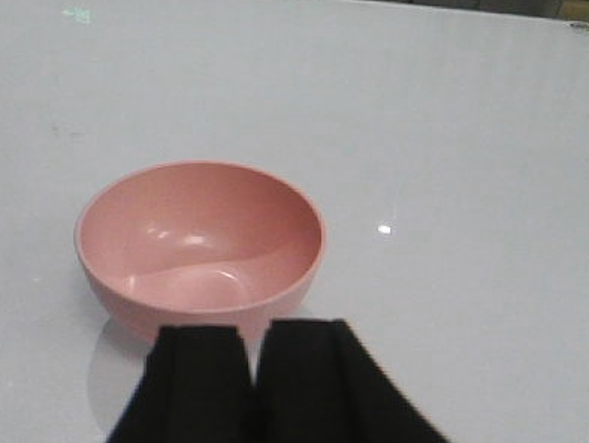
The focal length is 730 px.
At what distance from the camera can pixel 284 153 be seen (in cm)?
58.3

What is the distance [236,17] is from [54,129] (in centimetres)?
30.4

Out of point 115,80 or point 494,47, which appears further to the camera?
point 494,47

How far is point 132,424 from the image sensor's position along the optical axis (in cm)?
8.8

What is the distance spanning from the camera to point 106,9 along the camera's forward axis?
2.636 feet

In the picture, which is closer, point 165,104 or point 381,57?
point 165,104

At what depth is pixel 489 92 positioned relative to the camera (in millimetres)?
699

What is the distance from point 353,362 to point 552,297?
0.396m

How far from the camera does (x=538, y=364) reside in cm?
42.2

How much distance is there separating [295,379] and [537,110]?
627 mm

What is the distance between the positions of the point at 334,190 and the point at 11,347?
0.832 feet

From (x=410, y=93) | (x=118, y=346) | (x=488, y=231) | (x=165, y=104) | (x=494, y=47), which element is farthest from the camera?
(x=494, y=47)

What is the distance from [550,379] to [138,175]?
255 mm

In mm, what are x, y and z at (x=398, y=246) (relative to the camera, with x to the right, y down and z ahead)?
(68, 16, 496)

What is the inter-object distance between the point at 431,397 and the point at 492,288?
0.104m

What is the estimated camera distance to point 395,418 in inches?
3.53

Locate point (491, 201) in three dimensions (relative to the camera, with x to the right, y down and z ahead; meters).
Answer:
(0.142, -0.015, 0.551)

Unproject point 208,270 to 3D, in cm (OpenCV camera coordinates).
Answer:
(-5.2, 2.9, 44.5)

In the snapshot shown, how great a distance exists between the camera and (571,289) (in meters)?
0.476

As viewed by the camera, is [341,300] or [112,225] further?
[341,300]

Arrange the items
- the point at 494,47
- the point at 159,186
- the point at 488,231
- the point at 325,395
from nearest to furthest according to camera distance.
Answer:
the point at 325,395 → the point at 159,186 → the point at 488,231 → the point at 494,47

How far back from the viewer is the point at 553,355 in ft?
1.404

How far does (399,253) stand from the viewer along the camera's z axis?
490mm
